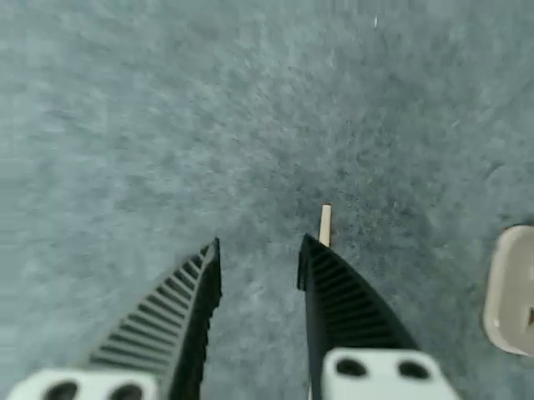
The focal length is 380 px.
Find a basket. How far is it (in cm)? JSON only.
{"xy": [511, 292], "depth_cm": 19.8}
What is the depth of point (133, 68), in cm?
20.5
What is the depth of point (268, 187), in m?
0.203
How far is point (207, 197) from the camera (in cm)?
20.0
